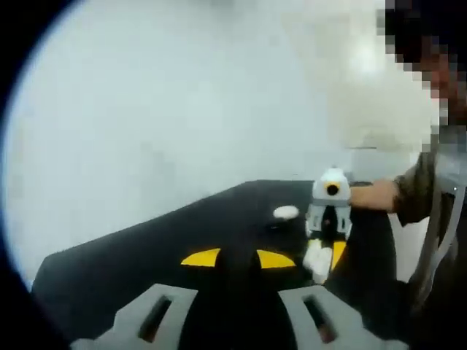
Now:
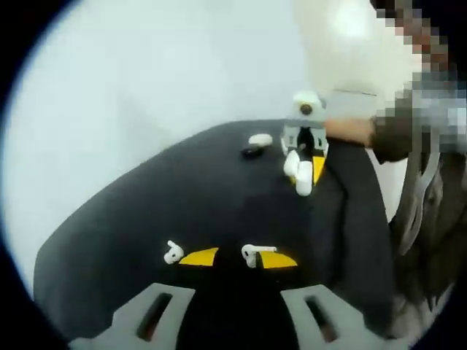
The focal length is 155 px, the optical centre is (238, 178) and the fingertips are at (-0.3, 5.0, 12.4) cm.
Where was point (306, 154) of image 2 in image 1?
[328, 238]
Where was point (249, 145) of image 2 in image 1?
[274, 219]
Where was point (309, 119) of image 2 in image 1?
[334, 199]
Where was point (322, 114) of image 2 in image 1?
[348, 193]
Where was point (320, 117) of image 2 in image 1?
[346, 196]
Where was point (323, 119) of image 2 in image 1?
[348, 197]
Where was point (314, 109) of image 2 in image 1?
[340, 188]
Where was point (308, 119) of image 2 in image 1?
[333, 199]
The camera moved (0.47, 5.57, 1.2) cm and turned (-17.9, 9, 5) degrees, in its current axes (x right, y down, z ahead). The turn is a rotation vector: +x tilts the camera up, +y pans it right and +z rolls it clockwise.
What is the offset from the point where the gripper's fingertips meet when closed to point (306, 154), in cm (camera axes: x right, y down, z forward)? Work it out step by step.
Same point in image 1: (328, 238)
Lens distortion: too large to triangulate
Estimated depth ≈ 29.0 cm
Right of the camera ≈ 13.8 cm
Down from the camera ≈ -5.0 cm
Offset = (right, down, depth) - fingertips = (13.8, -5.0, 29.0) - (-0.3, 5.0, 12.4) = (14.1, -10.0, 16.6) cm
Between the fingers? no
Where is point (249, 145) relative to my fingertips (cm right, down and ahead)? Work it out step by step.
Same point in image 1: (274, 219)
Lens distortion: too large to triangulate
Estimated depth ≈ 35.9 cm
Right of the camera ≈ 2.6 cm
Down from the camera ≈ -7.9 cm
Offset = (right, down, depth) - fingertips = (2.6, -7.9, 35.9) - (-0.3, 5.0, 12.4) = (2.9, -12.9, 23.5) cm
Between the fingers? no
